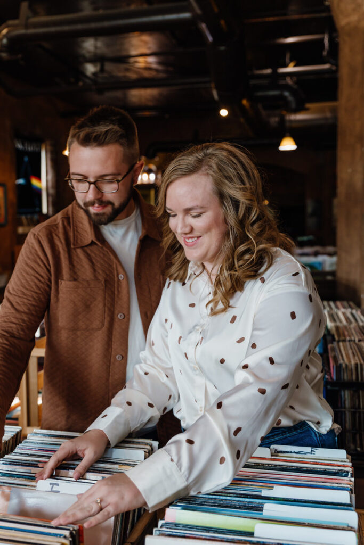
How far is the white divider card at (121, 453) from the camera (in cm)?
130.4
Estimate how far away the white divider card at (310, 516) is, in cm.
96.8
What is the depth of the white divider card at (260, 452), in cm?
124.5
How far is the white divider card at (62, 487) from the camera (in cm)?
109.6
